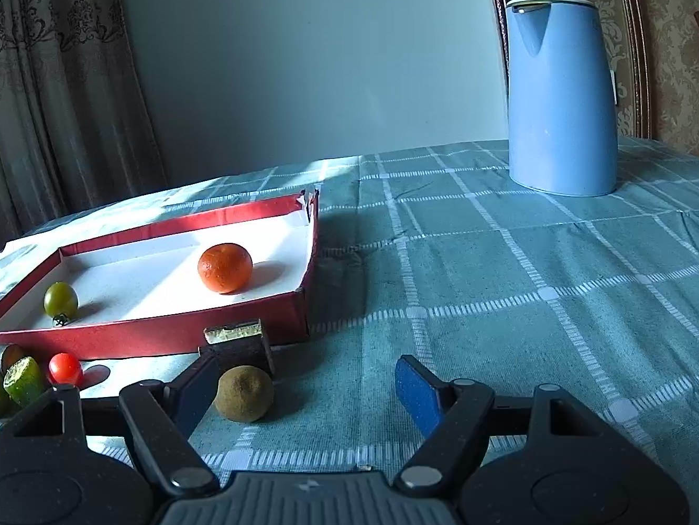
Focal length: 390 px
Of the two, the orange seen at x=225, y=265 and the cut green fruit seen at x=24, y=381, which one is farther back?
the orange

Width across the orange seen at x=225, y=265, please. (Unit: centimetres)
4.2 cm

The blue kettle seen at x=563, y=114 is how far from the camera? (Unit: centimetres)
33.6 cm

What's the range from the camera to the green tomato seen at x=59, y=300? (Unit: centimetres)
30.2 cm

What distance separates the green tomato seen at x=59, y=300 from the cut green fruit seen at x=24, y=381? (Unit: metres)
0.113 m

